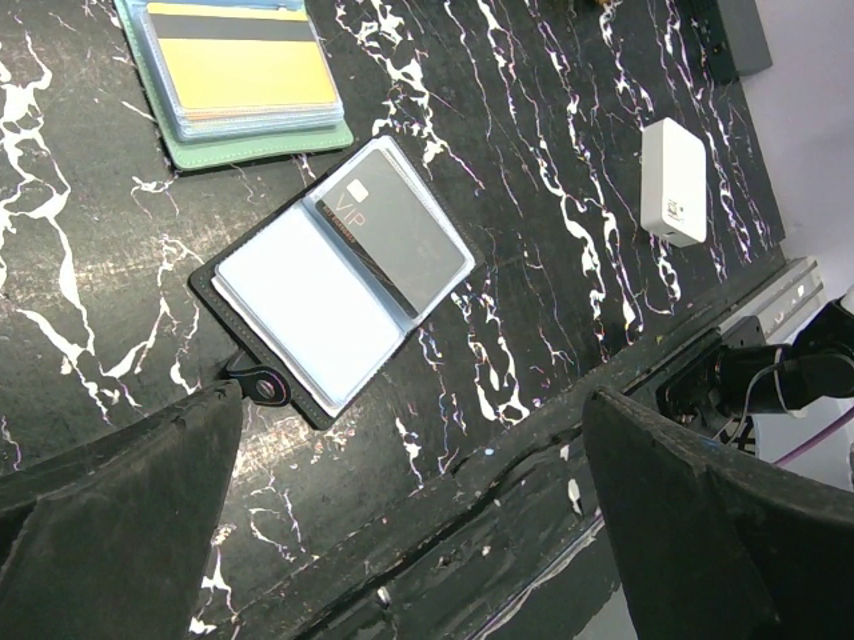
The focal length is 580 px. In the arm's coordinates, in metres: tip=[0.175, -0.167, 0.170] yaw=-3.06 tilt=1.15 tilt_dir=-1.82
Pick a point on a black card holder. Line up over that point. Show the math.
Black card holder: at (258, 352)
Spot straight below the gripper: (216, 404)
Offset right in the image: about 0.017 m
Offset up in the image: about 0.026 m
Image right, in the arm's axes = (cos(yaw), sin(yaw)) = (cos(-3.06), sin(-3.06)) = (-0.997, -0.082)
Image up, in the arm's axes = (-sin(yaw), cos(yaw)) = (0.082, -0.997)
Move = offset right * image right + offset up * image up = 0.017 * (-0.997, -0.082) + 0.026 * (0.082, -0.997) = (-0.015, -0.027) m
Goal = tip + move = (0.175, -0.167) + (-0.015, -0.027) = (0.160, -0.194) m
Length of the move = sqrt((-0.015)^2 + (-0.027)^2) = 0.031 m
Lined up before moving (within 0.02 m)? 0.031 >= 0.02, so no
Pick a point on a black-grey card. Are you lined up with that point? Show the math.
Black-grey card: at (372, 207)
Spot straight below the gripper: (216, 404)
Offset right in the image: about 0.073 m
Offset up in the image: about 0.109 m
Image right, in the arm's axes = (cos(yaw), sin(yaw)) = (cos(-3.06), sin(-3.06)) = (-0.997, -0.082)
Image up, in the arm's axes = (-sin(yaw), cos(yaw)) = (0.082, -0.997)
Move = offset right * image right + offset up * image up = 0.073 * (-0.997, -0.082) + 0.109 * (0.082, -0.997) = (-0.064, -0.115) m
Goal = tip + move = (0.175, -0.167) + (-0.064, -0.115) = (0.111, -0.282) m
Length of the move = sqrt((-0.064)^2 + (-0.115)^2) = 0.132 m
Lined up (within 0.02 m)? 0.132 >= 0.02, so no
